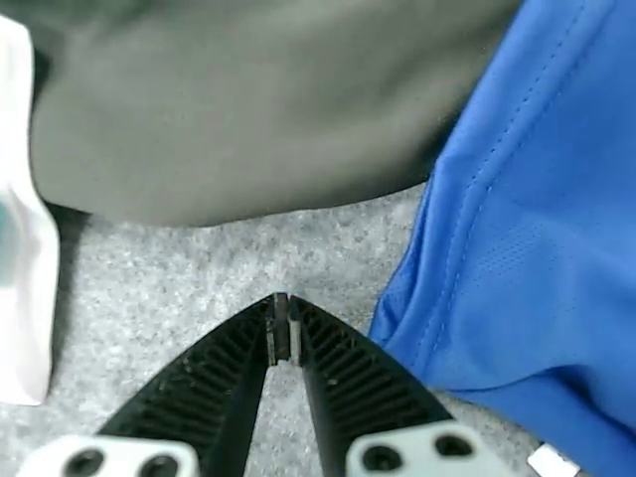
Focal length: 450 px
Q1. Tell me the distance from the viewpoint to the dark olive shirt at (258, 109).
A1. 4.9 in

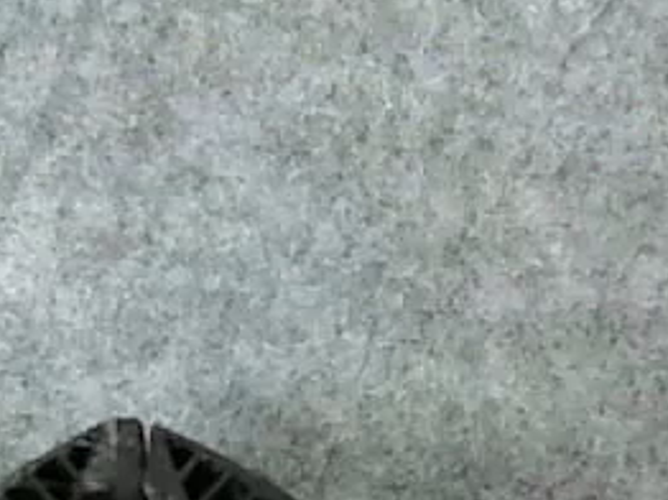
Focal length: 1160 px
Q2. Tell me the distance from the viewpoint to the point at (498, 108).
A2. 5.4 in

